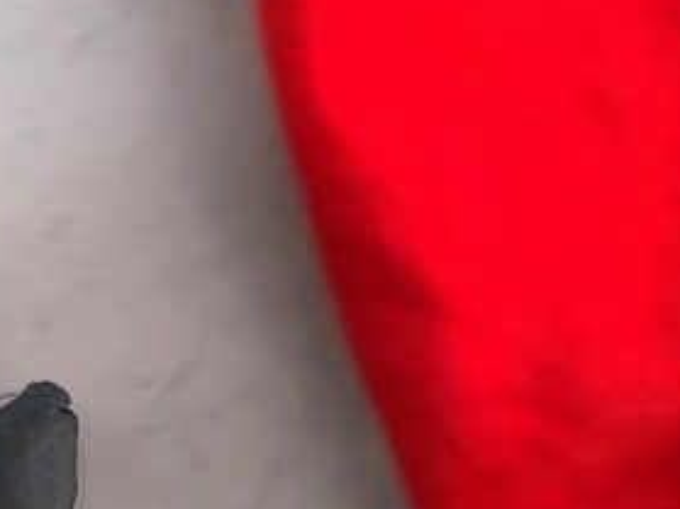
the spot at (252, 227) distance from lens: 11.7 centimetres.
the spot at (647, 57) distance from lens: 11.3 centimetres.
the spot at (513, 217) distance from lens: 10.4 centimetres.
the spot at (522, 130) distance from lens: 10.8 centimetres.
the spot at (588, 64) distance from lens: 11.2 centimetres.
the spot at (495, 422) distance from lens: 9.5 centimetres.
